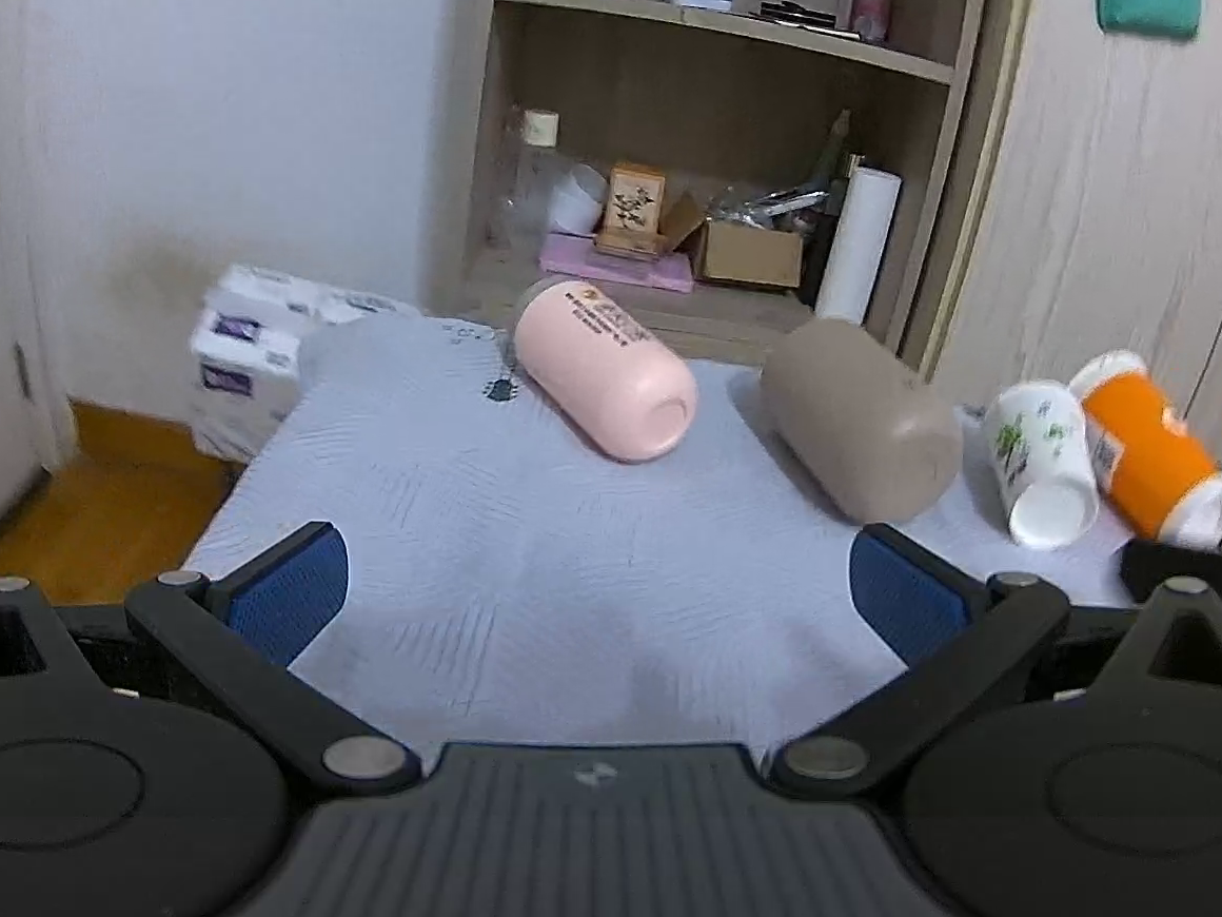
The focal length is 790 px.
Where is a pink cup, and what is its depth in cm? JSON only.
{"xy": [583, 349], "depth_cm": 39.7}
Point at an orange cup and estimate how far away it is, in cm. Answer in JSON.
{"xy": [1157, 473], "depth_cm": 37.8}
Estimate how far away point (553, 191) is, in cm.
93.9
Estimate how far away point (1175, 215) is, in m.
0.66
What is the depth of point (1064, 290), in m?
0.71
